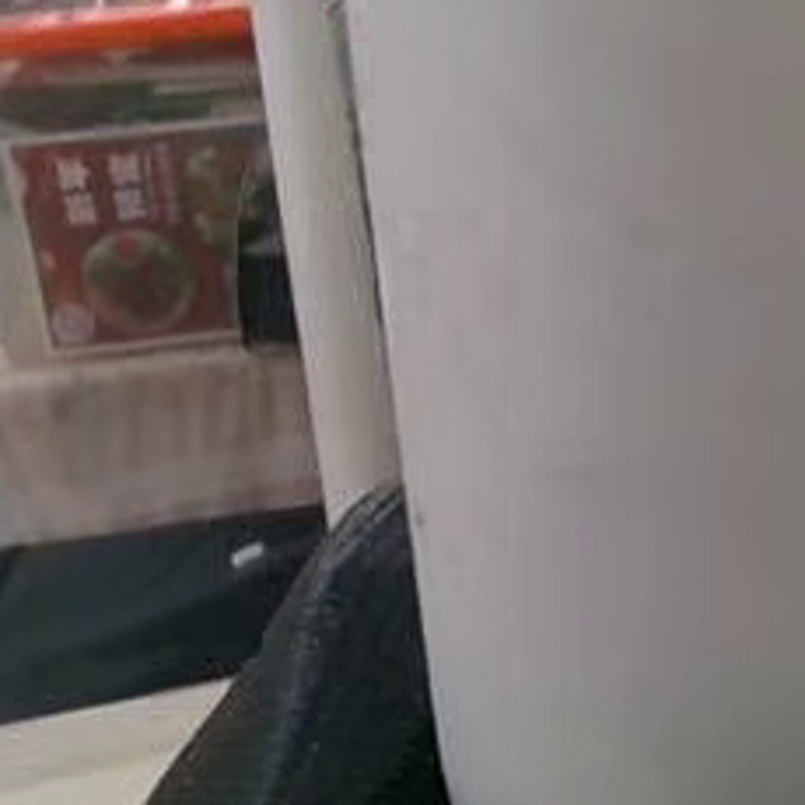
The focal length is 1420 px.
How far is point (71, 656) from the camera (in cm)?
76.9
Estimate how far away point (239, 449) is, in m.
1.250
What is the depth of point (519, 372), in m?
0.058
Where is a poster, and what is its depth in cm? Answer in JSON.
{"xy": [127, 211], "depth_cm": 120.6}
